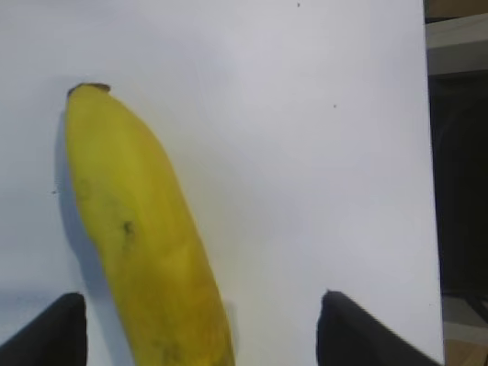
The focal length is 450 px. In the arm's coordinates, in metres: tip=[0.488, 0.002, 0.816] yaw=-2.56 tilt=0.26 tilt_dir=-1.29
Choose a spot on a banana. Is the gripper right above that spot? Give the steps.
Banana: pixel (153, 275)
Going straight down, the gripper lands at: (199, 318)
Gap right in the image ≈ -0.014 m
Gap up in the image ≈ 0.014 m
Image right, in the arm's axes = (cos(yaw), sin(yaw)) = (cos(-2.56), sin(-2.56)) = (-0.836, -0.549)
Image up, in the arm's axes = (-sin(yaw), cos(yaw)) = (0.549, -0.836)
Move = gap right × image right + gap up × image up = -0.014 × (-0.836, -0.549) + 0.014 × (0.549, -0.836) = (0.019, -0.004) m
Target = tip + move = (0.488, 0.002) + (0.019, -0.004) = (0.507, -0.002) m
Length of the move = √(0.019² + (-0.004)²) = 0.019 m
Lined up (within 0.02 m)? 0.019 < 0.02, so yes
